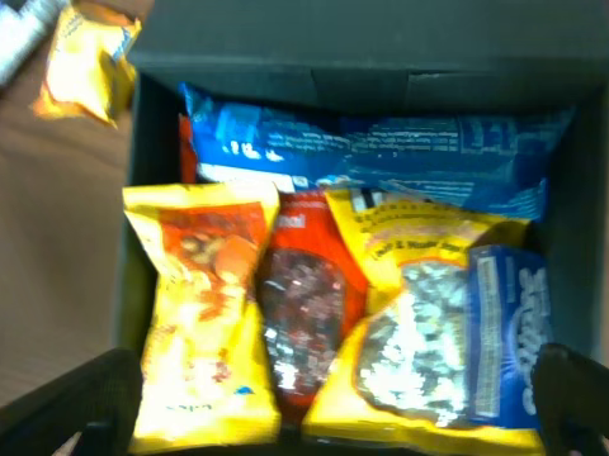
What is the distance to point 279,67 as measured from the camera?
16.6 cm

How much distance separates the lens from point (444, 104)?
17.2 centimetres

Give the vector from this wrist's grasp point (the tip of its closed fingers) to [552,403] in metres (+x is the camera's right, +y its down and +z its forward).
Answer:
(0.046, 0.003, -0.012)

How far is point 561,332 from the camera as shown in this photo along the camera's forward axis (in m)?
0.169

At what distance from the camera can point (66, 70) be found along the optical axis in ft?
0.818

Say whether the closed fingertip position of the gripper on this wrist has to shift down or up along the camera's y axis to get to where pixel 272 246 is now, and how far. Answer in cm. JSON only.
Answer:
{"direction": "up", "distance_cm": 2.6}

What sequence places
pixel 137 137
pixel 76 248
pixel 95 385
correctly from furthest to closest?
1. pixel 76 248
2. pixel 137 137
3. pixel 95 385

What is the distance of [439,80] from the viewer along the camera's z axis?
157 millimetres

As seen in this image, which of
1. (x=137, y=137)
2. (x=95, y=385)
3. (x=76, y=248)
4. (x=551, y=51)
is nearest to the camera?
(x=95, y=385)

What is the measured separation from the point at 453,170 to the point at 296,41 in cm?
8.5

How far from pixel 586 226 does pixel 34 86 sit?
33.0 cm

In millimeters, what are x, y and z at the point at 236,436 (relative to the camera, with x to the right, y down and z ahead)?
(-30, 94, 187)

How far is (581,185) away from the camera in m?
0.159

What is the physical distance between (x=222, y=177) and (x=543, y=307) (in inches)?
6.17

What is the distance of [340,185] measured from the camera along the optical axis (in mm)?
184

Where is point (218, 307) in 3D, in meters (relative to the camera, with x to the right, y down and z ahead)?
(-0.036, 0.033, 0.177)

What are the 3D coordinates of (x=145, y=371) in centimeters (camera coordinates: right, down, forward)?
(-6.9, 6.3, 18.5)

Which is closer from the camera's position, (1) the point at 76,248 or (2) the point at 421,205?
(2) the point at 421,205

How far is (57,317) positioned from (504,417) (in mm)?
263

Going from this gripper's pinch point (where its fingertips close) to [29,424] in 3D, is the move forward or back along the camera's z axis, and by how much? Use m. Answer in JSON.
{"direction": "back", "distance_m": 0.028}

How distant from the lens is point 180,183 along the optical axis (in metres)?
0.205

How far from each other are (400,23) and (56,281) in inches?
10.01

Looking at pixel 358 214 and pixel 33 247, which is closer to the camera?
pixel 358 214

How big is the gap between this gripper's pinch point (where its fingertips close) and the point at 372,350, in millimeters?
95

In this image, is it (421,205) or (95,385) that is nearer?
(95,385)

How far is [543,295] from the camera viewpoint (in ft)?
0.587

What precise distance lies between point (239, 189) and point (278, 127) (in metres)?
0.033
